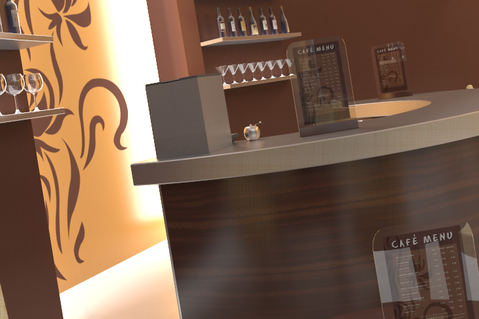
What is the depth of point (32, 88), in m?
3.281
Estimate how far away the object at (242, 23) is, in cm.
555.4
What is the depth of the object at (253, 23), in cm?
568.7
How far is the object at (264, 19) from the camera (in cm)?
578.8
